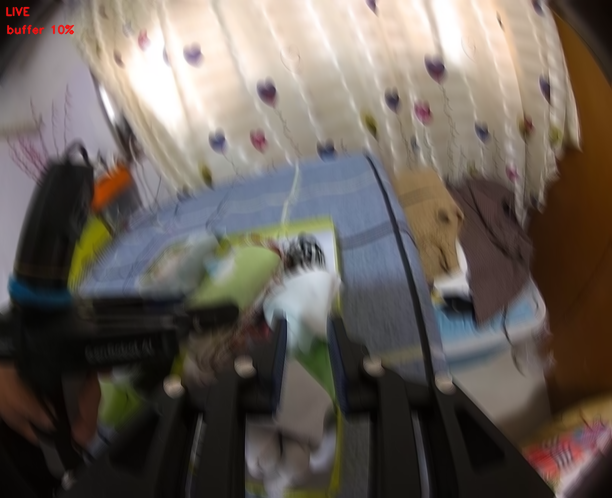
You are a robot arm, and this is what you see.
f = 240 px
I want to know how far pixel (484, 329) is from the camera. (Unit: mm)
Maybe 437 mm.
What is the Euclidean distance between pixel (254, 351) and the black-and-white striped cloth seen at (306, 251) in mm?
I'd say 188 mm.
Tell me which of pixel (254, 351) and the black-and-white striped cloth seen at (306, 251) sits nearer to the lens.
It's pixel (254, 351).
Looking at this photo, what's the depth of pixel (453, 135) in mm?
About 515 mm from the camera.
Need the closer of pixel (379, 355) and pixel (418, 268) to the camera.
Pixel (379, 355) sits closer.
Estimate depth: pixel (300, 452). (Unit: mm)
I'd estimate 99 mm.
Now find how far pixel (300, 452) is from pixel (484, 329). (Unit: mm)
Somewhere around 560 mm.
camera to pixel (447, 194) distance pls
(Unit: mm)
It's about 430 mm away.
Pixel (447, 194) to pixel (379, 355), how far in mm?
Just about 416 mm.
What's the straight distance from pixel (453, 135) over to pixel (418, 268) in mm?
It's about 568 mm.
